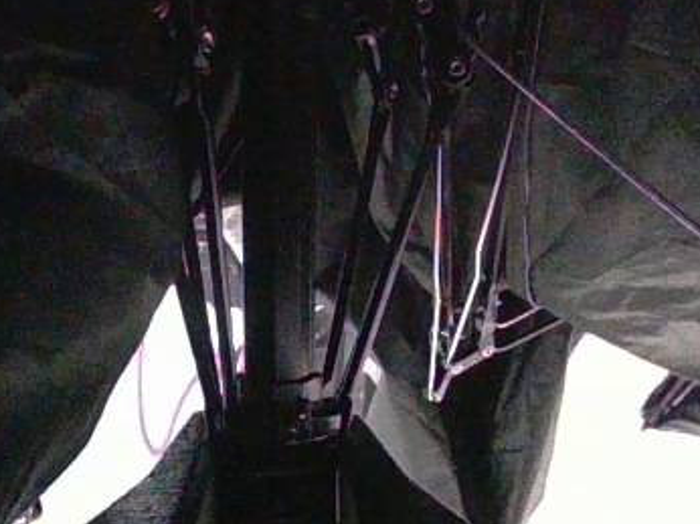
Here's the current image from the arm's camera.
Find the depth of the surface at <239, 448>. It's 117 mm away.
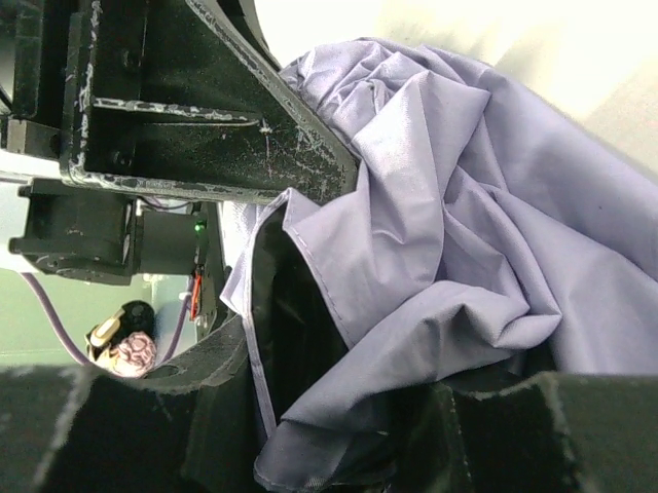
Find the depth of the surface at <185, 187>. It's 125 mm away.
